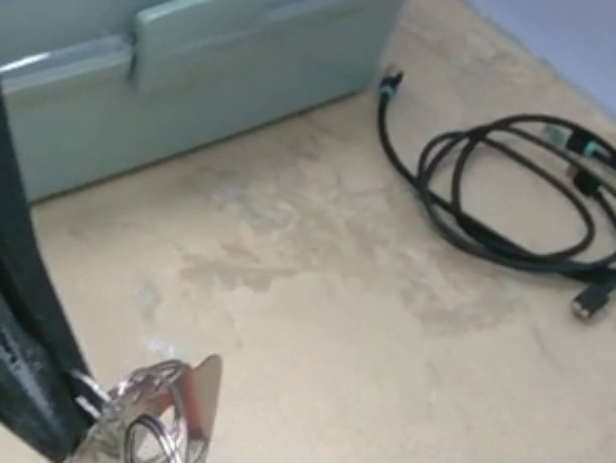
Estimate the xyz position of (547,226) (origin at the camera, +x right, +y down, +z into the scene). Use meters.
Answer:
(0.168, -0.002, 0.678)

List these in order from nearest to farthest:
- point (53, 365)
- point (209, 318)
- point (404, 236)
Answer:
point (53, 365)
point (209, 318)
point (404, 236)

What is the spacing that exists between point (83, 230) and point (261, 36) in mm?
173

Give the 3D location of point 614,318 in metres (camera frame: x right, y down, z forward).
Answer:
(0.198, 0.058, 0.621)

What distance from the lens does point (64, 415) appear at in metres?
0.18

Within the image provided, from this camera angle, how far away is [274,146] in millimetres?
687

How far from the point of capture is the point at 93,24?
0.53m

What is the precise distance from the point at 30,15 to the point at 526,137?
393mm

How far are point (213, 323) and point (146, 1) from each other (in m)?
0.20

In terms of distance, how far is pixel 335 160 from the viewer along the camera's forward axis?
0.69m

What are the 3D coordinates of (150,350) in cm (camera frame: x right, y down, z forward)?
(-9.2, 6.9, 52.3)

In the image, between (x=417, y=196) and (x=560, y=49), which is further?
(x=560, y=49)

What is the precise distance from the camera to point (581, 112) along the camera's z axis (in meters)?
0.80

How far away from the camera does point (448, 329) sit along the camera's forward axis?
1.911ft

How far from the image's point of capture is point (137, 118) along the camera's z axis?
1.944 feet

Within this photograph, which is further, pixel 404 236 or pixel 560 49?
pixel 560 49

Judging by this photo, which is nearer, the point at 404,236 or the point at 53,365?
the point at 53,365

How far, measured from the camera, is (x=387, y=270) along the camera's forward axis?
2.006 feet

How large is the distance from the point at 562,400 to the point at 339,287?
15.0 centimetres

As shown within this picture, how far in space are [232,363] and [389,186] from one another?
0.693 feet

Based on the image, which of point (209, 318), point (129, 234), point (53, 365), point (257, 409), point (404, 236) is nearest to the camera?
point (53, 365)

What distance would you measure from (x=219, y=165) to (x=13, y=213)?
486 millimetres

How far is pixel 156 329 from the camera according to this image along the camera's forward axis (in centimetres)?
53.5
